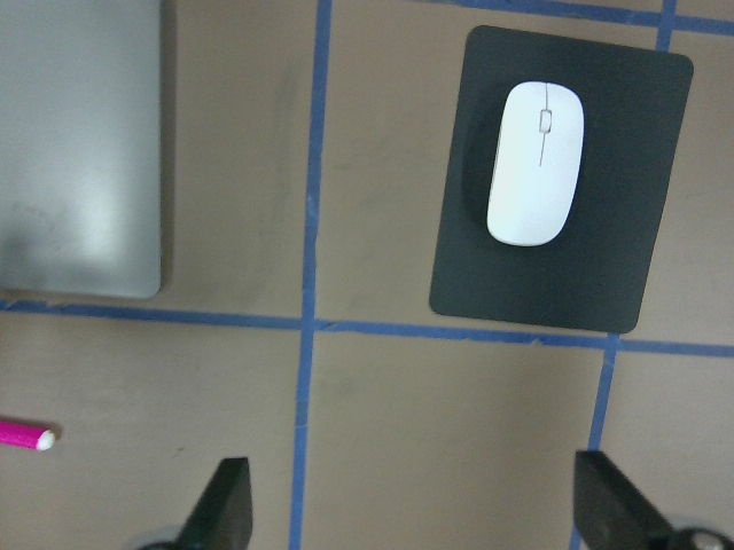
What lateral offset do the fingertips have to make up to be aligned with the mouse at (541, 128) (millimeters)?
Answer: Right 104 millimeters
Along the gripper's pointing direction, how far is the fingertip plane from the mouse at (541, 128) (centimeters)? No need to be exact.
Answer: About 22 centimeters
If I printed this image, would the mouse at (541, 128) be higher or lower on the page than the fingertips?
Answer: Higher
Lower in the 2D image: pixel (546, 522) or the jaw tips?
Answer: Pixel (546, 522)
